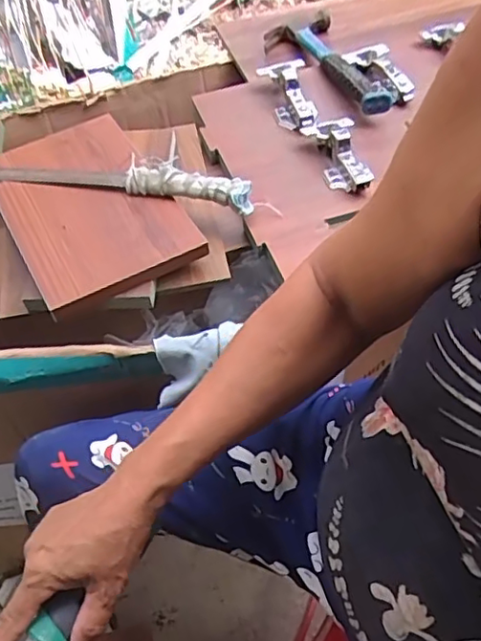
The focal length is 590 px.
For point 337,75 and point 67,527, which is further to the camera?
point 337,75

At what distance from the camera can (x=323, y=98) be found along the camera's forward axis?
765mm

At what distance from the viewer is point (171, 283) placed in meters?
0.603

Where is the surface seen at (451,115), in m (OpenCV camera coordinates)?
(0.091, -0.086, 0.278)

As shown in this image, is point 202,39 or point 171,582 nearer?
point 171,582

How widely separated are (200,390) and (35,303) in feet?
0.795

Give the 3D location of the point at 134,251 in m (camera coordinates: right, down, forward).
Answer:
(-0.103, -0.063, 0.586)

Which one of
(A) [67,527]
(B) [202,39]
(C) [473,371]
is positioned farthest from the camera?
(B) [202,39]

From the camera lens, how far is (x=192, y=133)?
0.763 metres

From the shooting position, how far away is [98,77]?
1.858m

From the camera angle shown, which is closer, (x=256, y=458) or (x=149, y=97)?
(x=256, y=458)

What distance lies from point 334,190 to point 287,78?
0.564 ft

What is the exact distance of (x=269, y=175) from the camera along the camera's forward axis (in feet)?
2.288

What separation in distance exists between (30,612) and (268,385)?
0.220 metres

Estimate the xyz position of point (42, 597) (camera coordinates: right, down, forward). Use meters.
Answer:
(-0.130, 0.181, 0.361)

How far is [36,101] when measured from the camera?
175.4 cm

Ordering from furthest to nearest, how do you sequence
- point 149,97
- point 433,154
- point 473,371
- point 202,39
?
1. point 202,39
2. point 149,97
3. point 433,154
4. point 473,371

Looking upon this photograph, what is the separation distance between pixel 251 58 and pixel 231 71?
0.103 ft

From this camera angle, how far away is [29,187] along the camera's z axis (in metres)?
0.657

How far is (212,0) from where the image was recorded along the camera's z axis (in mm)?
2065

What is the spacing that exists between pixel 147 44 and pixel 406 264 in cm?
183.9

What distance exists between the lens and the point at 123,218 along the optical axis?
621mm

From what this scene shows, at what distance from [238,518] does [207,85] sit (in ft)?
2.001
